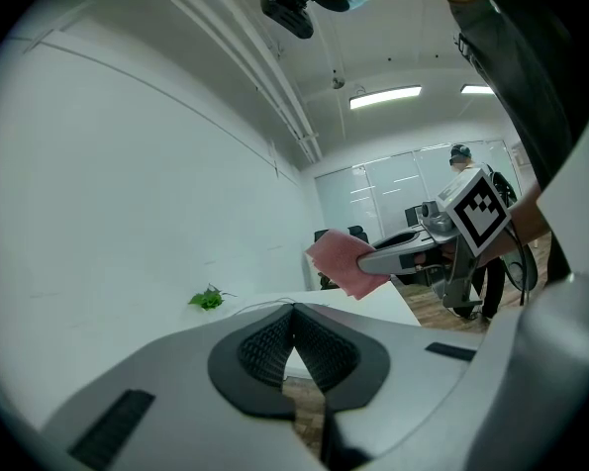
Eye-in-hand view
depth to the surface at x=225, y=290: 33.4 in
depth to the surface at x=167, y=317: 19.3 in
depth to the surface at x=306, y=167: 125.5 in
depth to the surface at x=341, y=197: 118.8 in
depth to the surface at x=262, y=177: 63.6 in
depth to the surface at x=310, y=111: 94.0 in
